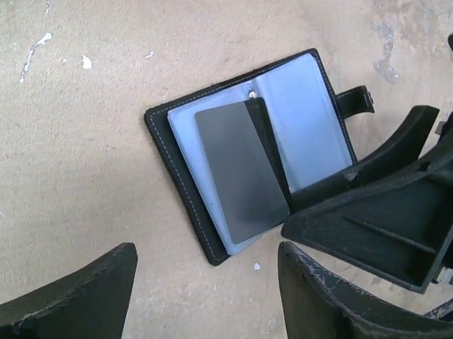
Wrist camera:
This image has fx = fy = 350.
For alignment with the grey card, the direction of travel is right.
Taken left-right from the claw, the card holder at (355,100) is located 0.12 metres to the right.
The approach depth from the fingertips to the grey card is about 0.07 metres.
